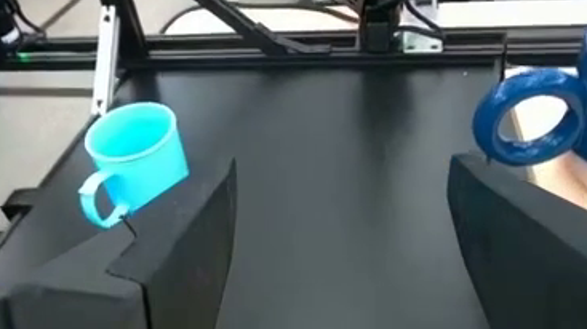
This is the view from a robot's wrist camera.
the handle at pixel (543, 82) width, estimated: 0.058 m.
